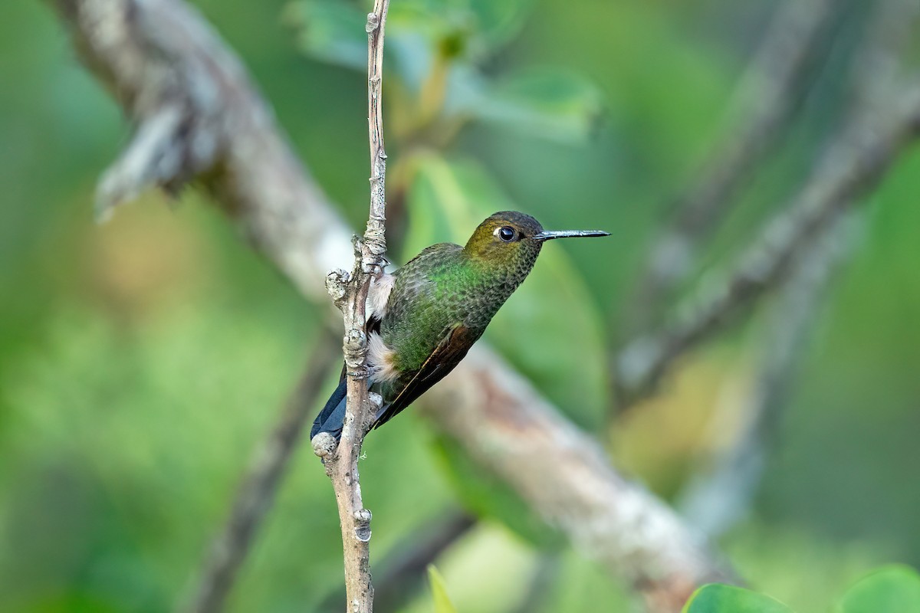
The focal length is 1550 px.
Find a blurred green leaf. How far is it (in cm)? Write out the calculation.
Position in the image: (532, 303)
Opposite edges: (423, 157), (606, 407)
Size in pixels = sqrt((606 - 423)**2 + (407 - 157)**2) = 310 px
True size ~ 8.5 cm
Distance = focal length * true size / size in pixels = 1550 * 8.5 / 310 = 42.5 cm
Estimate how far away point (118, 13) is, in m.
0.405
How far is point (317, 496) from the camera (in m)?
0.499
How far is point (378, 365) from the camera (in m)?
0.291
